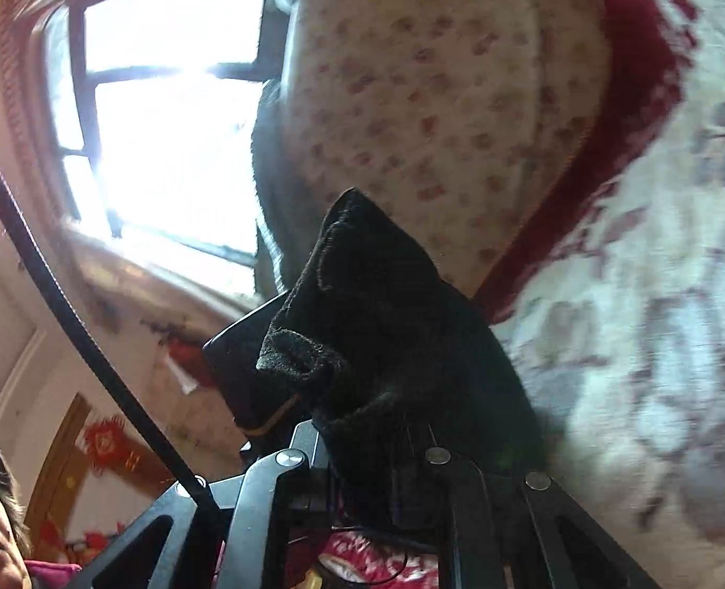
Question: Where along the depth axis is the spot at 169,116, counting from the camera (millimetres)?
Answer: 1091 millimetres

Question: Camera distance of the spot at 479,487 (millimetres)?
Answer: 62 millimetres

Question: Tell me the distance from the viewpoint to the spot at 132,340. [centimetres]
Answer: 188.1 centimetres

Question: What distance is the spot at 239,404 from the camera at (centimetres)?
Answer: 19.1 centimetres

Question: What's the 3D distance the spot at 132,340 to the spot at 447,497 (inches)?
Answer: 97.4 inches

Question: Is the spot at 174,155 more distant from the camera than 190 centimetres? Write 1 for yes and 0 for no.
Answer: 0

